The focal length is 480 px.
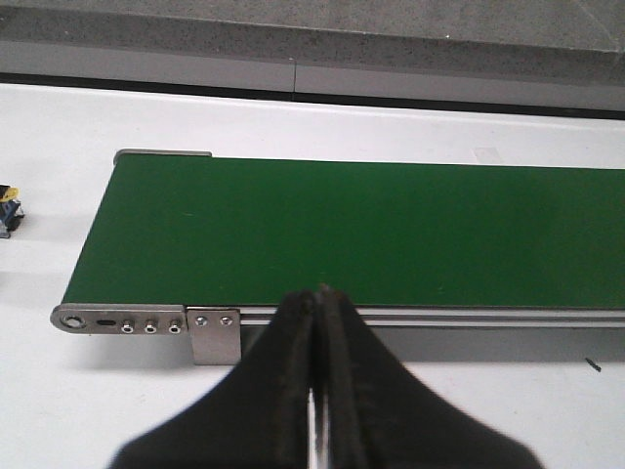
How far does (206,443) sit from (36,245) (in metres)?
0.42

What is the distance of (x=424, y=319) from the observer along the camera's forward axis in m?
0.32

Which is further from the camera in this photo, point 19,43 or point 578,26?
point 578,26

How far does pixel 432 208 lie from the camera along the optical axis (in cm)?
38.5

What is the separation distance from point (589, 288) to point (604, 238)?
0.06 meters

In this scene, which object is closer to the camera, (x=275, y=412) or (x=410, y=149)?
(x=275, y=412)

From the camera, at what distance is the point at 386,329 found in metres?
0.38

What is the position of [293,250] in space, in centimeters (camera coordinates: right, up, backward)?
(-1.4, -2.7, -34.3)

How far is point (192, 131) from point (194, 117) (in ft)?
0.09

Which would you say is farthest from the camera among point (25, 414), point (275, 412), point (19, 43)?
point (19, 43)

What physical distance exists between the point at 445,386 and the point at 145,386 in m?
0.21

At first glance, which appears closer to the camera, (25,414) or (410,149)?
(25,414)

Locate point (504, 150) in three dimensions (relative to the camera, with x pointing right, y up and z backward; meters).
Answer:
(0.223, 0.072, -0.562)

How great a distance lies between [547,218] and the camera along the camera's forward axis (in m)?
0.39

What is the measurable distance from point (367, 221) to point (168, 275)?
5.96 inches

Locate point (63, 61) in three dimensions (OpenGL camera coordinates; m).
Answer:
(-0.294, 0.179, -0.569)

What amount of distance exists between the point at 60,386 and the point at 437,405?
334mm

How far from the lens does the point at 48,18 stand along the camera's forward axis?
52.5cm

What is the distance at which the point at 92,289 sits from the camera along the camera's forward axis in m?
0.31

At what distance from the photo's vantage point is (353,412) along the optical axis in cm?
7.0

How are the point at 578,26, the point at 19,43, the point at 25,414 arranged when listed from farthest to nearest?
the point at 578,26 > the point at 19,43 > the point at 25,414

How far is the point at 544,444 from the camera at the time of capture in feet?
1.08

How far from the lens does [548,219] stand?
0.39m
